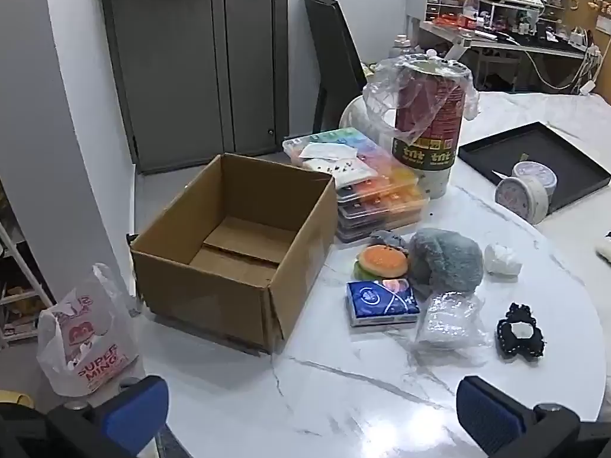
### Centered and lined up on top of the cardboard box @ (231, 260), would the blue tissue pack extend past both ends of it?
no

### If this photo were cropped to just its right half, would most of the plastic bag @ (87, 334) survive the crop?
no

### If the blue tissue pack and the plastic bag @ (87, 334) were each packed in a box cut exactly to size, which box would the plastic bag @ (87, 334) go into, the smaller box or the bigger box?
the bigger box

